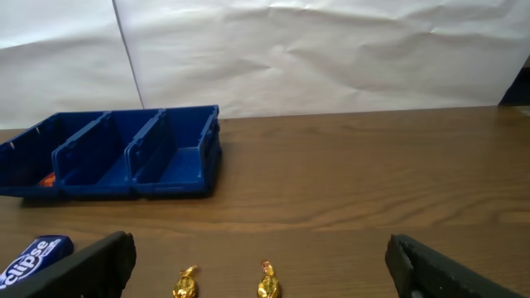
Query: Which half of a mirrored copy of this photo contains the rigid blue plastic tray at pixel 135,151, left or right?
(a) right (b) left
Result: a
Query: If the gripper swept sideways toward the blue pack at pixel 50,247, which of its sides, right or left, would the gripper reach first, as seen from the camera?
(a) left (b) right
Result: b
